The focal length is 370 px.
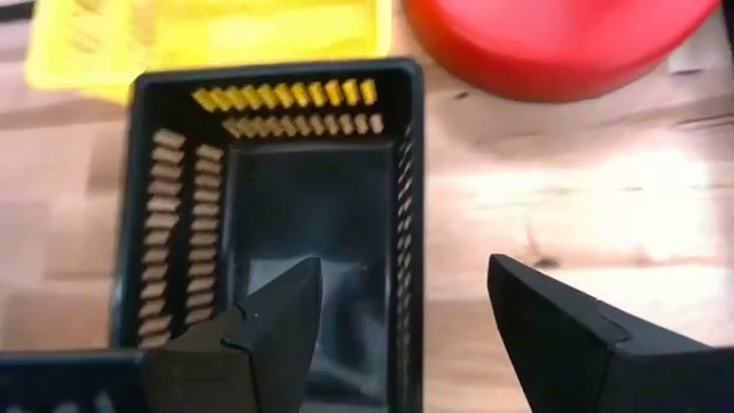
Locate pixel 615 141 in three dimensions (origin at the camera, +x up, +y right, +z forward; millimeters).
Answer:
(30, 111, 171)

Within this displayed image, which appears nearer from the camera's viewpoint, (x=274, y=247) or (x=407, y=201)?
(x=407, y=201)

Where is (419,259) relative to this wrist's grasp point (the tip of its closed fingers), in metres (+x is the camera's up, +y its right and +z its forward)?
(0.001, 0.004, 0.016)

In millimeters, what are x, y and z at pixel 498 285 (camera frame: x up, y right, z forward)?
(-20, 33, 99)

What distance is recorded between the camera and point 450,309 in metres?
0.172

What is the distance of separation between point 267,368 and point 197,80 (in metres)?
0.121

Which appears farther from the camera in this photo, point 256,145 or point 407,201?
point 256,145

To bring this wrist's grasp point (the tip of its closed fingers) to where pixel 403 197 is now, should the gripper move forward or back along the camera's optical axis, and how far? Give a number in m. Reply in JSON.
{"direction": "forward", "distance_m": 0.046}

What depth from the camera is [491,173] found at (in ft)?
0.589

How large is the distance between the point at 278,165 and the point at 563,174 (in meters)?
0.139

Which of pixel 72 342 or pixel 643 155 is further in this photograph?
pixel 72 342

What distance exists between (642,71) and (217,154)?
199mm

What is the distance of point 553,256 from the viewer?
6.63 inches

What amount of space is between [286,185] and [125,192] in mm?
70

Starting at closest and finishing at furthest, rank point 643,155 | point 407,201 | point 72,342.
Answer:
point 407,201
point 643,155
point 72,342

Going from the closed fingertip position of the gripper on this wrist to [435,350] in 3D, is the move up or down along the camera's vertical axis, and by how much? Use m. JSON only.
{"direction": "down", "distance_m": 0.047}

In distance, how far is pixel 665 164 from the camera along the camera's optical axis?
0.166m

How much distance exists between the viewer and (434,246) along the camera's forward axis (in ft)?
0.582

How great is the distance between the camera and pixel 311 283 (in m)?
0.088

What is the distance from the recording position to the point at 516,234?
172mm

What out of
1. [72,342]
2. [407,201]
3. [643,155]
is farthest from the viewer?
[72,342]

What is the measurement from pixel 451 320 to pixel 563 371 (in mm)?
102

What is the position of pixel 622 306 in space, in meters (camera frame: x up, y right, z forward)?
(-0.043, 0.107, 0.160)

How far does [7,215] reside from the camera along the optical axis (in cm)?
21.9

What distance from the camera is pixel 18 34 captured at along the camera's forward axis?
0.237 metres

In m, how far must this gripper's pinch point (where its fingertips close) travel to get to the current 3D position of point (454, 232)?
0.073

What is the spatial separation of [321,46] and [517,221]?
13.7cm
